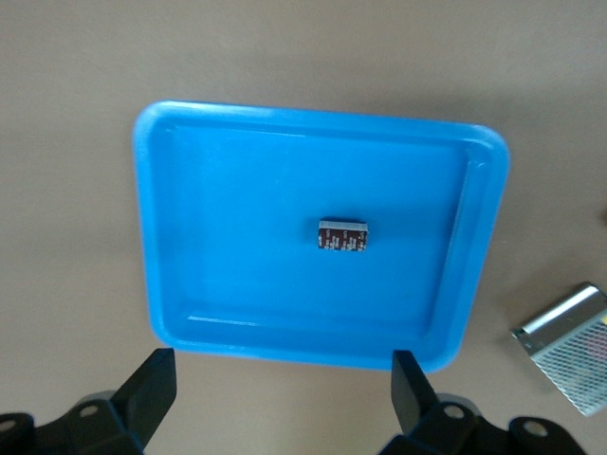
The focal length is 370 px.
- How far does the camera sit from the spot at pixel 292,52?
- 32.3 centimetres.
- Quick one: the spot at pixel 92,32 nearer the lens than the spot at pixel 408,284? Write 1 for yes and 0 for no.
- 1
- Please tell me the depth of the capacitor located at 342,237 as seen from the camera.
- 34.8 centimetres, roughly.
